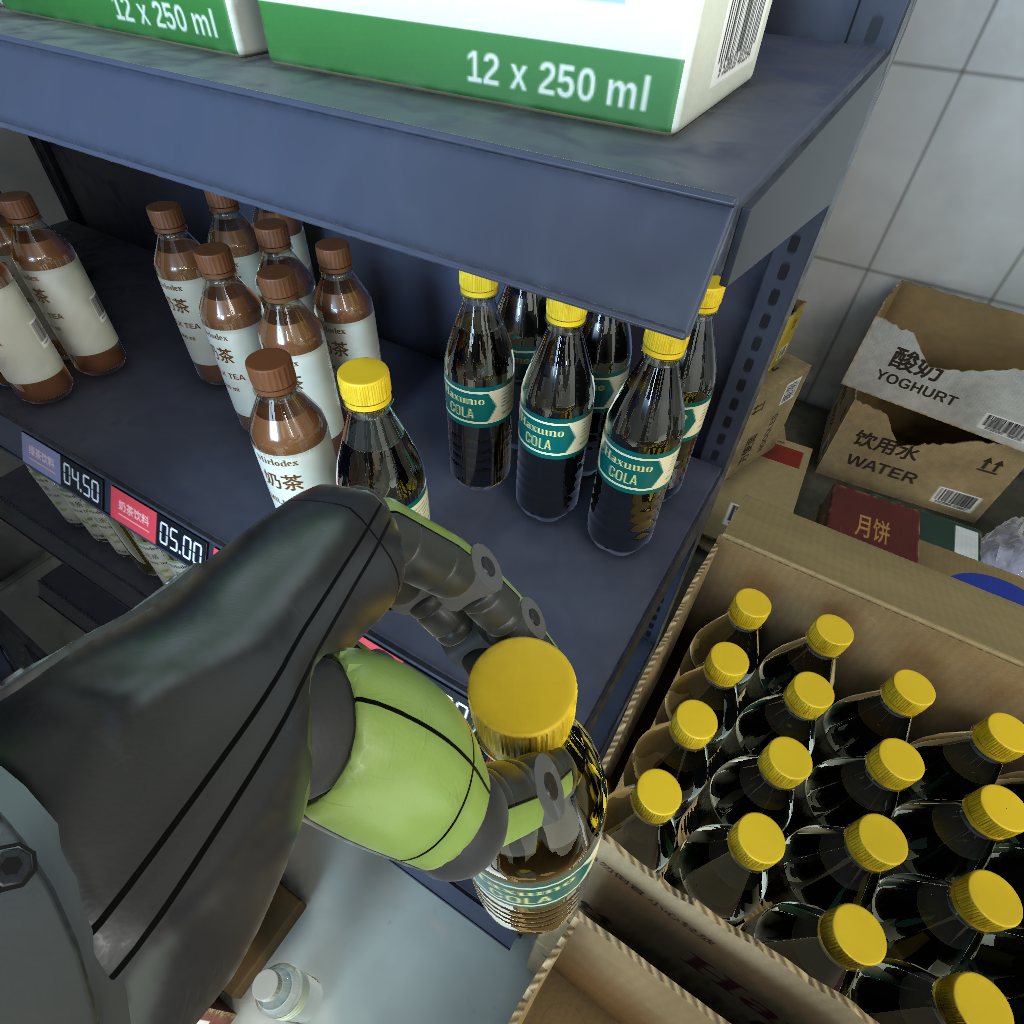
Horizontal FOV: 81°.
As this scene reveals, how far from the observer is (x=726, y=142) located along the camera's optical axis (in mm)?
228

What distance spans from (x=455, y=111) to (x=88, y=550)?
3.491ft

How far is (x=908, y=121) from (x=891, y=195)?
0.161 m

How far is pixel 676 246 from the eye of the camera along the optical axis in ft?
0.633

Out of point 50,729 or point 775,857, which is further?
point 775,857

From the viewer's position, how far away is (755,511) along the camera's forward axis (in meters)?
0.631

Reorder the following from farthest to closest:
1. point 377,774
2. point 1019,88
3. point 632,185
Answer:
1. point 1019,88
2. point 632,185
3. point 377,774

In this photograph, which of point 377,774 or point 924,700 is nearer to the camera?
point 377,774

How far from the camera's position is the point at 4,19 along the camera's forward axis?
0.354 meters

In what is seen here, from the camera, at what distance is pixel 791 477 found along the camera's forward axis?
5.468 feet

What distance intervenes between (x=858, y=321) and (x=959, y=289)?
24.1 centimetres

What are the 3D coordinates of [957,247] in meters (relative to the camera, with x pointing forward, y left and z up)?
(1.514, -1.139, 0.676)

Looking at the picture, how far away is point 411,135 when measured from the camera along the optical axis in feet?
0.737

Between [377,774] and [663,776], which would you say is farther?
[663,776]

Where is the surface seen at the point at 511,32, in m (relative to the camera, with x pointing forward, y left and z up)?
(0.232, 0.000, 0.188)

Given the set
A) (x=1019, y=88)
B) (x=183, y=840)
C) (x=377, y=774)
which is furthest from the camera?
(x=1019, y=88)

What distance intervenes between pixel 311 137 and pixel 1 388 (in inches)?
27.79

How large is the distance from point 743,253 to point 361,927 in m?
1.108

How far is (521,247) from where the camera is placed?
0.216 metres

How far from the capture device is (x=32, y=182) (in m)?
1.137

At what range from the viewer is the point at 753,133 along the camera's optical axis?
0.238 metres

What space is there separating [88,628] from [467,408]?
44.44 inches

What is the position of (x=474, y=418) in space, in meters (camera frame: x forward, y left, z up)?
(0.540, 0.034, 0.085)
